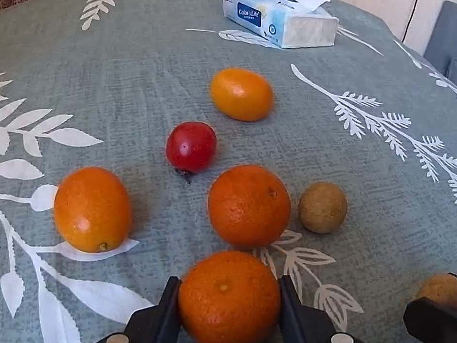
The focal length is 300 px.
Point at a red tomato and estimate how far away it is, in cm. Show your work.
Location: (190, 146)
Edge pixels: (186, 171), (195, 122)
Size in the image = √((195 - 186)² + (171 - 122)²) = 50 px
Actual size ≈ 2.8 cm
Depth = focal length × actual size / size in the image = 300 × 2.8 / 50 = 16.8 cm
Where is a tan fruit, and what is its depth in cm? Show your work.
Location: (323, 201)
Edge pixels: (322, 182), (322, 233)
Size in the image = 233 - 182 = 51 px
Actual size ≈ 2.6 cm
Depth = focal length × actual size / size in the image = 300 × 2.6 / 51 = 15.3 cm
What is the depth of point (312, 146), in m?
0.199
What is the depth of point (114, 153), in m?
0.174
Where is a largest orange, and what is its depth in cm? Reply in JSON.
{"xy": [228, 296], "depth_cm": 9.8}
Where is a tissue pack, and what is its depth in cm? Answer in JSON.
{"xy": [255, 6], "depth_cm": 28.7}
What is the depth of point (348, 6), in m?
0.444
